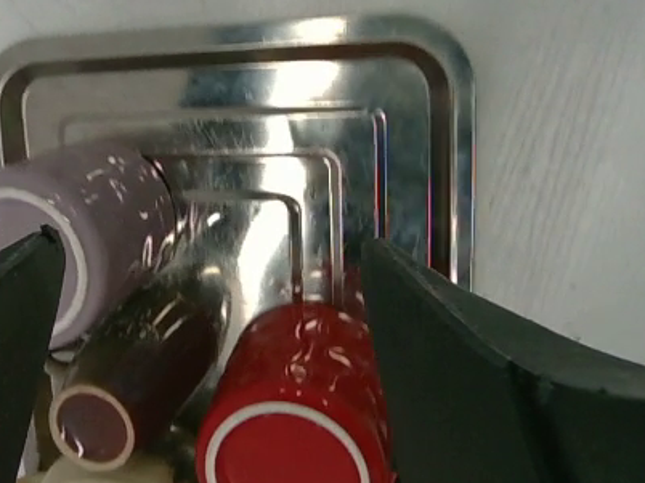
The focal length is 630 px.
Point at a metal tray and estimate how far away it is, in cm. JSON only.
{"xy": [316, 133], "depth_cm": 31.6}
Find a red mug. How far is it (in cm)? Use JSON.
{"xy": [294, 474], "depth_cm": 25.8}
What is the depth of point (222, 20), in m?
0.32
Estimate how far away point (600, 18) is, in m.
0.28
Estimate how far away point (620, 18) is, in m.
0.28
